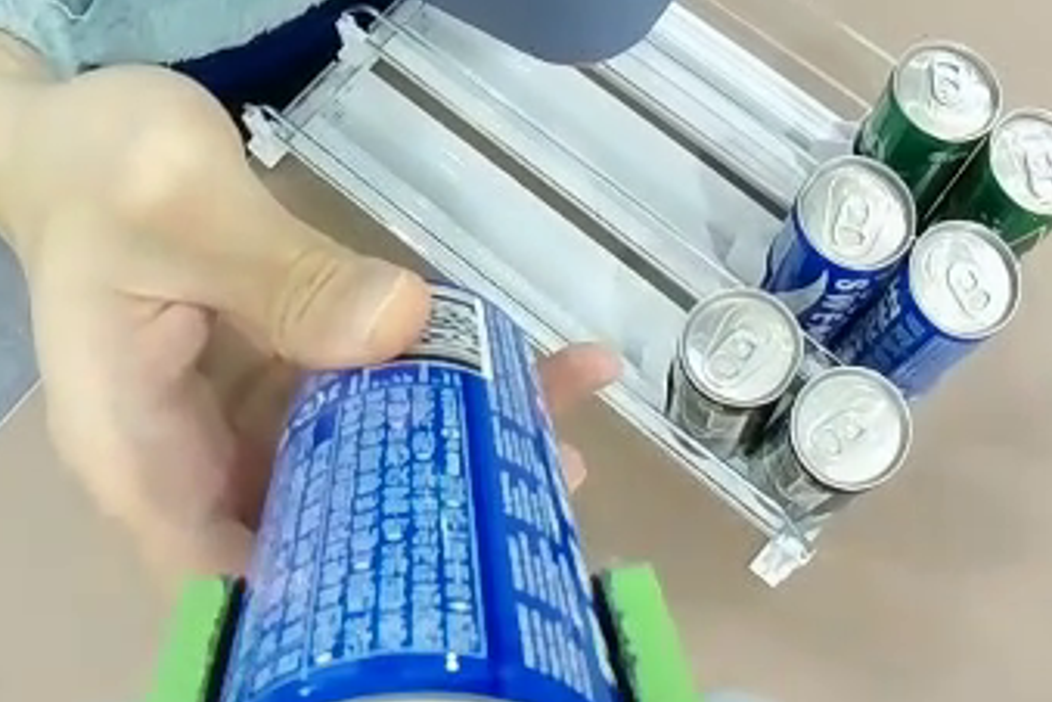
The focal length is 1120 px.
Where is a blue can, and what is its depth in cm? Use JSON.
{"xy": [842, 240], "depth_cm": 44.8}
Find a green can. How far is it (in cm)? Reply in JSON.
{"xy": [932, 113], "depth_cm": 45.9}
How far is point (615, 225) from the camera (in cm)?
60.3
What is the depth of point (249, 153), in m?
0.64
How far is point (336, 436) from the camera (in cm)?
15.8
